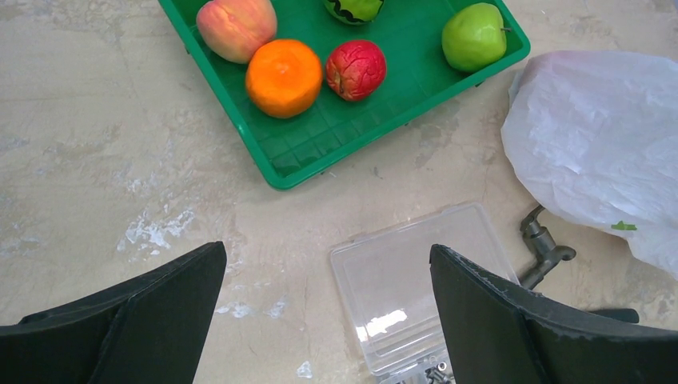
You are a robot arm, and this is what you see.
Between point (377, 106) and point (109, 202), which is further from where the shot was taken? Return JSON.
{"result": "point (377, 106)"}
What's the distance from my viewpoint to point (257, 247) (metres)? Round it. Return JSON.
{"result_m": 0.37}
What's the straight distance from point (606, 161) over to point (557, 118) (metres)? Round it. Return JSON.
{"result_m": 0.07}
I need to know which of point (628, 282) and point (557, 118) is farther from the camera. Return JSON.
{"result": "point (628, 282)"}
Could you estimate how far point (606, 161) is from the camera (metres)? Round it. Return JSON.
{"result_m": 0.36}
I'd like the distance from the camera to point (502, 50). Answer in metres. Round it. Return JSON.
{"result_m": 0.42}
